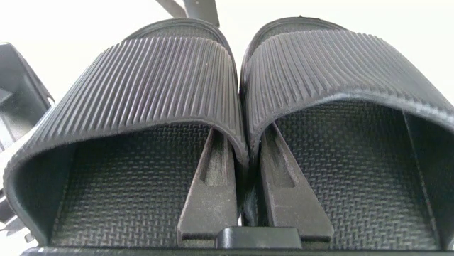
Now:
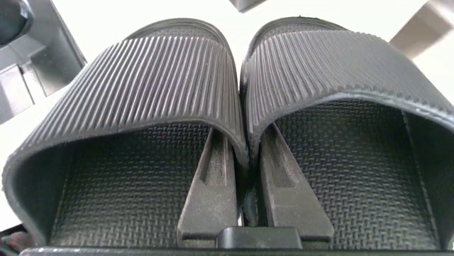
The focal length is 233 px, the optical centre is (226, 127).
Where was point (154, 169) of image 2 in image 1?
moved
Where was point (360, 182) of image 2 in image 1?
moved
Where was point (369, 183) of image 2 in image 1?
moved
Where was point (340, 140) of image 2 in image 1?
moved
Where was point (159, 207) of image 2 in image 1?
moved
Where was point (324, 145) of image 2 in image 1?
moved
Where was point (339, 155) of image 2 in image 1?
moved
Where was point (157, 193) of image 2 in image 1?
moved
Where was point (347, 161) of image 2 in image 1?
moved
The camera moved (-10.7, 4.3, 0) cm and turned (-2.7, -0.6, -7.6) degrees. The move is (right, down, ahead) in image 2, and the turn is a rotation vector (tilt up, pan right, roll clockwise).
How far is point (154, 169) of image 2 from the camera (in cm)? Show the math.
In image 1: it moved, so can't triangulate
Depth ≈ 10.1 cm
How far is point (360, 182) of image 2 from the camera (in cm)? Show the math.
In image 1: it moved, so can't triangulate
Depth ≈ 10.1 cm
